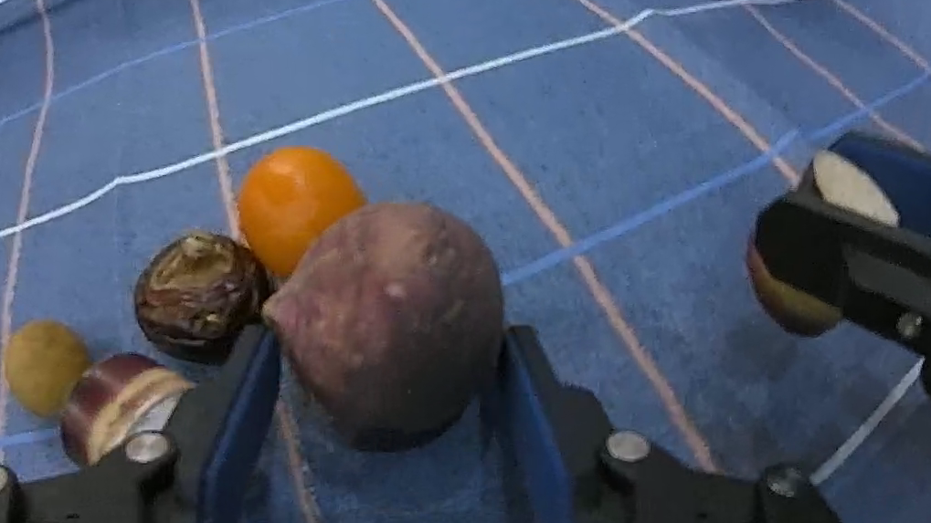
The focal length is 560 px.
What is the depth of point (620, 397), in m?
0.122
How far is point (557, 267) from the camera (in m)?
0.150
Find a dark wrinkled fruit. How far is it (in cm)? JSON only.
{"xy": [199, 296], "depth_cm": 13.4}
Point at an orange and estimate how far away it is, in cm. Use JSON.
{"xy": [295, 205], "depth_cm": 14.1}
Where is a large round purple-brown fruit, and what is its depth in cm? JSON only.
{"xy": [396, 324], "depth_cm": 9.6}
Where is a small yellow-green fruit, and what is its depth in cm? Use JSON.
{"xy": [42, 364], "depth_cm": 12.3}
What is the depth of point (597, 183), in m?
0.169
